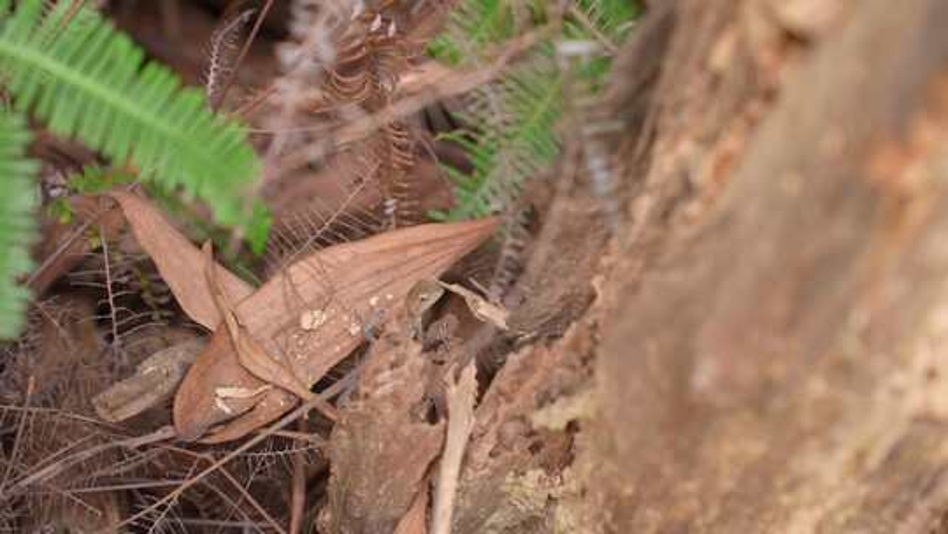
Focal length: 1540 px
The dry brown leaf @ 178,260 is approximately 0.7 in in width.
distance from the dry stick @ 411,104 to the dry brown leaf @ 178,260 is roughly 4.8 in
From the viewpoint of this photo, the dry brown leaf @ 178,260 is 25.7 in away.
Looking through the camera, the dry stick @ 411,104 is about 24.4 in away.
